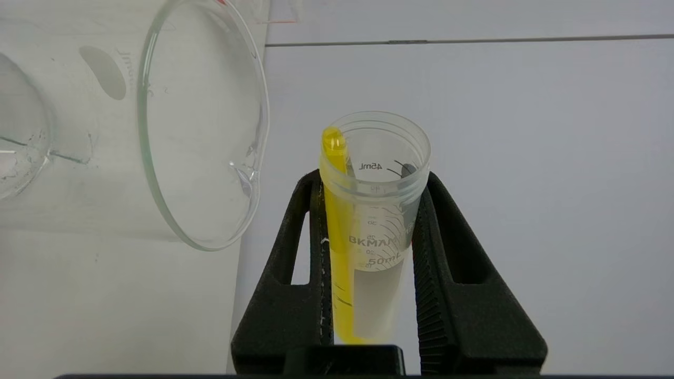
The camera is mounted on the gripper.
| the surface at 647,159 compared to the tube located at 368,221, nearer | The tube located at 368,221. |
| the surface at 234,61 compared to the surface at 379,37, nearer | The surface at 234,61. |
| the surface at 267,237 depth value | 15.1 in. |
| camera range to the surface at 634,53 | 14.2 in. |
